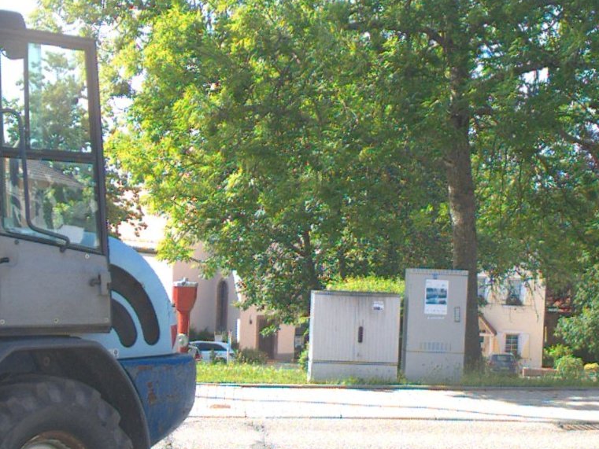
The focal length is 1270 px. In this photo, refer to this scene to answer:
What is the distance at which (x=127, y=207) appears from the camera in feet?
20.1

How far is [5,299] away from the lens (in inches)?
229

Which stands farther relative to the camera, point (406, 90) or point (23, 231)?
point (406, 90)

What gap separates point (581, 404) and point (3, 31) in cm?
1024

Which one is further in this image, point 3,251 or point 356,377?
point 356,377

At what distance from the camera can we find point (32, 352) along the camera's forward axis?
19.0 ft

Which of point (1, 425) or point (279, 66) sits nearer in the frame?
point (1, 425)

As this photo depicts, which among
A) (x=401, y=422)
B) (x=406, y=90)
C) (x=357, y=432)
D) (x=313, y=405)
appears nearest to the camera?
(x=357, y=432)

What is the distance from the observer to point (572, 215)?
68.4ft

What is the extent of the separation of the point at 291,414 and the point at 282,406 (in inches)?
17.8

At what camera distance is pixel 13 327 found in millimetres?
5838

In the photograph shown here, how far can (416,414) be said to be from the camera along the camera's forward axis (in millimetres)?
13470

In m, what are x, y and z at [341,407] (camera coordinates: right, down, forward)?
(0.45, 1.90, 13.77)

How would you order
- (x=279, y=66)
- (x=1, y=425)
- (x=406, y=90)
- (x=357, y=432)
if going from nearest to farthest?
(x=1, y=425) < (x=357, y=432) < (x=406, y=90) < (x=279, y=66)

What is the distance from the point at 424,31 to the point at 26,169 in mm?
13471

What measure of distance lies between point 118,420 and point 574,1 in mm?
11863

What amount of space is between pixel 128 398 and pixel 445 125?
1146cm

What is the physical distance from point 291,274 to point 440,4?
13.0 metres

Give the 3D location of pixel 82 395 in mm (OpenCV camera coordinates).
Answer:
(-1008, 758, 5857)

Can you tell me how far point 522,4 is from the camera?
16961mm

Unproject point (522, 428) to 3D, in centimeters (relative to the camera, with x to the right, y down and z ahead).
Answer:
(225, 196, 1279)

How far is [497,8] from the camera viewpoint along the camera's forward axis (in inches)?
665

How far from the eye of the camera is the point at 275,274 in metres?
28.2
